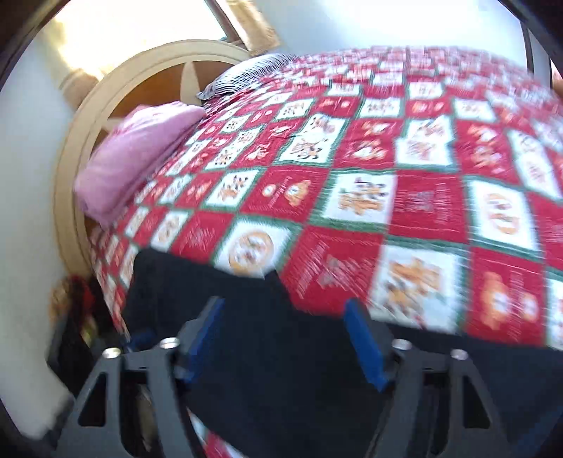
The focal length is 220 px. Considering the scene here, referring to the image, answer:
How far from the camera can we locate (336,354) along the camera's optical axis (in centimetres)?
13.3

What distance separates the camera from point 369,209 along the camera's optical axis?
0.692 ft

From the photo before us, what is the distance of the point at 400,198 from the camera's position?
0.201 meters

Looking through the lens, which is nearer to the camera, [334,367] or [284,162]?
[334,367]

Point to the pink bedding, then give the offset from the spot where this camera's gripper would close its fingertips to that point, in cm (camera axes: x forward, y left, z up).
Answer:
(134,154), offset (40.4, 48.3, 31.8)

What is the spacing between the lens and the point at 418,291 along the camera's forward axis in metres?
0.145

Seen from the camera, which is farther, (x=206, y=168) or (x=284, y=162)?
(x=206, y=168)

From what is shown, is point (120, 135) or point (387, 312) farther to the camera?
point (120, 135)

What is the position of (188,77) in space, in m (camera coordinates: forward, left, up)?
(0.911, 0.567, 0.979)

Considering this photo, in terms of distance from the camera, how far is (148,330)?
8.88 inches

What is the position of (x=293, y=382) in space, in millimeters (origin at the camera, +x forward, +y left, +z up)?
(136, -7, -103)

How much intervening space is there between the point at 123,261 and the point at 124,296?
9.7 centimetres

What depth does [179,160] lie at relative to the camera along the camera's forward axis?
538mm

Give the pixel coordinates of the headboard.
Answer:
(105, 116)

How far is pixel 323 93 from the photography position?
0.421 m

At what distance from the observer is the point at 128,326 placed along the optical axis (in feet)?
0.808

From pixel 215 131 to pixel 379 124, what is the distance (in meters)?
0.460

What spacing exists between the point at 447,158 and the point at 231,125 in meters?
0.524

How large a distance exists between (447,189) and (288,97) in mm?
483
